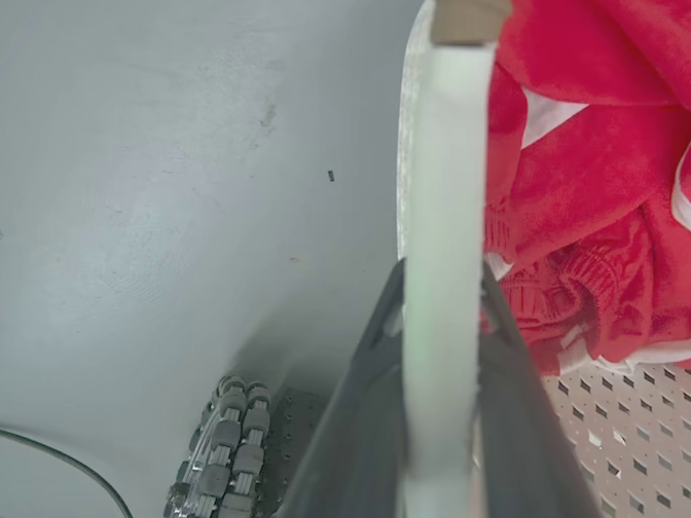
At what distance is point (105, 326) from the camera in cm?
28.2

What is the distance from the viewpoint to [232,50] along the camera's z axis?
0.730 ft

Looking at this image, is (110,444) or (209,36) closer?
(209,36)

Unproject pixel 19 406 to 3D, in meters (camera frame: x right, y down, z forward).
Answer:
(-0.169, 0.077, 0.303)

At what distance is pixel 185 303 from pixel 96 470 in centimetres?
12.5

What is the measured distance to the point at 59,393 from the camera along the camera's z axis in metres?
0.299

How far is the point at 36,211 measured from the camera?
263 mm

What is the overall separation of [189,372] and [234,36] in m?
0.174

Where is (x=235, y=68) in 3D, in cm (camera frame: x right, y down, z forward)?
(-4.6, -8.2, 22.5)

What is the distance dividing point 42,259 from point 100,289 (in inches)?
1.11

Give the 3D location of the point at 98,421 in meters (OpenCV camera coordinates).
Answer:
(-0.132, 0.088, 0.308)

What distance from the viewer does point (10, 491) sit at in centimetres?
33.5

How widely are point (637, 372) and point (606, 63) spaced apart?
0.157 m

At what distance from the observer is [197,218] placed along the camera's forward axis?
0.260m

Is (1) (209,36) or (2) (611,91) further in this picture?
(1) (209,36)

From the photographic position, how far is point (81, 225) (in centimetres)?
26.4

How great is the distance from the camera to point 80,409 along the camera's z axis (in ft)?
0.997

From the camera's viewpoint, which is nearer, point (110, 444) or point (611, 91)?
point (611, 91)

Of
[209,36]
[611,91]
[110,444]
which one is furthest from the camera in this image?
[110,444]

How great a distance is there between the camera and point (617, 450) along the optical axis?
0.209m

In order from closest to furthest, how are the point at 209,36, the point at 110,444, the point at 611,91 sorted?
the point at 611,91 → the point at 209,36 → the point at 110,444

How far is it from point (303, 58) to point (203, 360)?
167mm
